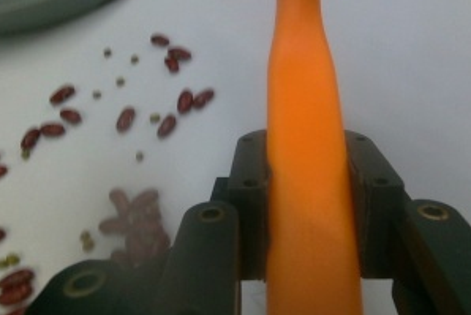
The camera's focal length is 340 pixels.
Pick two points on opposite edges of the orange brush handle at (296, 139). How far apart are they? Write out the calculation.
Physical span ≈ 1.9 cm
Endpoints: (267, 139), (343, 139)
Span in pixels = 343 − 267 = 76 px
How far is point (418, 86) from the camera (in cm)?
19.5
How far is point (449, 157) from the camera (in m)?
0.172
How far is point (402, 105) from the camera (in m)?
0.190
